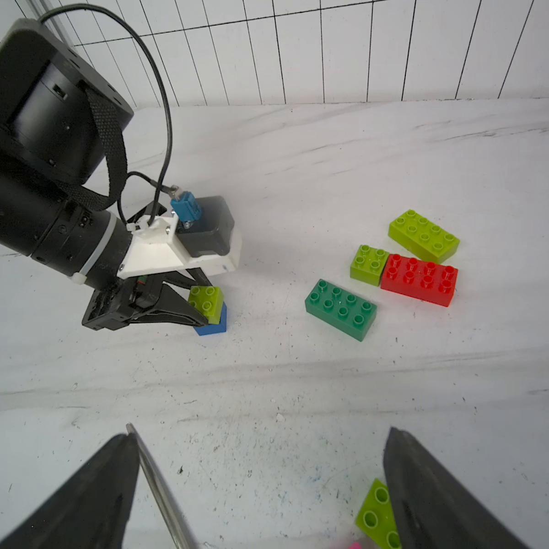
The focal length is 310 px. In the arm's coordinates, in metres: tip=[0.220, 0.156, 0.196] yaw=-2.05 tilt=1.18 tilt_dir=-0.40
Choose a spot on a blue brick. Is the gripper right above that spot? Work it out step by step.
Blue brick: pixel (212, 328)
Spot straight below the gripper: (309, 512)
Offset right in the picture ≈ -0.088 m
Offset up in the picture ≈ 0.152 m
Picture right, in the arm's axes = (cos(yaw), sin(yaw)) = (cos(-2.05), sin(-2.05)) = (-0.461, -0.887)
Picture up, in the arm's axes = (-sin(yaw), cos(yaw)) = (0.887, -0.461)
Move = offset right × picture right + offset up × picture up = -0.088 × (-0.461, -0.887) + 0.152 × (0.887, -0.461) = (0.175, 0.008) m
New position = tip + move = (0.220, 0.156) + (0.175, 0.008) = (0.395, 0.164) m
Length of the move = √(0.175² + 0.008²) = 0.175 m
Lined up (within 0.02 m)? 0.175 ≥ 0.02, so no
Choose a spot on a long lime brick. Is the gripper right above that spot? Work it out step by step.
Long lime brick: pixel (423, 236)
Spot straight below the gripper: (309, 512)
Offset right in the picture ≈ 0.148 m
Offset up in the picture ≈ 0.221 m
Picture right, in the arm's axes = (cos(yaw), sin(yaw)) = (cos(-2.05), sin(-2.05)) = (-0.461, -0.887)
Picture up, in the arm's axes = (-sin(yaw), cos(yaw)) = (0.887, -0.461)
Move = offset right × picture right + offset up × picture up = 0.148 × (-0.461, -0.887) + 0.221 × (0.887, -0.461) = (0.128, -0.233) m
New position = tip + move = (0.220, 0.156) + (0.128, -0.233) = (0.348, -0.077) m
Length of the move = √(0.128² + (-0.233)²) = 0.266 m
Lined up (within 0.02 m)? 0.266 ≥ 0.02, so no
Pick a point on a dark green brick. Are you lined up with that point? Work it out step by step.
Dark green brick: pixel (341, 309)
Spot straight below the gripper: (309, 512)
Offset right in the picture ≈ 0.048 m
Offset up in the picture ≈ 0.149 m
Picture right, in the arm's axes = (cos(yaw), sin(yaw)) = (cos(-2.05), sin(-2.05)) = (-0.461, -0.887)
Picture up, in the arm's axes = (-sin(yaw), cos(yaw)) = (0.887, -0.461)
Move = offset right × picture right + offset up × picture up = 0.048 × (-0.461, -0.887) + 0.149 × (0.887, -0.461) = (0.110, -0.111) m
New position = tip + move = (0.220, 0.156) + (0.110, -0.111) = (0.330, 0.045) m
Length of the move = √(0.110² + (-0.111)²) = 0.156 m
Lined up (within 0.02 m)? 0.156 ≥ 0.02, so no
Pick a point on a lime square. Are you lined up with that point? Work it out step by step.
Lime square: pixel (368, 264)
Spot straight below the gripper: (309, 512)
Offset right in the picture ≈ 0.084 m
Offset up in the picture ≈ 0.198 m
Picture right, in the arm's axes = (cos(yaw), sin(yaw)) = (cos(-2.05), sin(-2.05)) = (-0.461, -0.887)
Picture up, in the arm's axes = (-sin(yaw), cos(yaw)) = (0.887, -0.461)
Move = offset right × picture right + offset up × picture up = 0.084 × (-0.461, -0.887) + 0.198 × (0.887, -0.461) = (0.137, -0.166) m
New position = tip + move = (0.220, 0.156) + (0.137, -0.166) = (0.357, -0.010) m
Length of the move = √(0.137² + (-0.166)²) = 0.215 m
Lined up (within 0.02 m)? 0.215 ≥ 0.02, so no
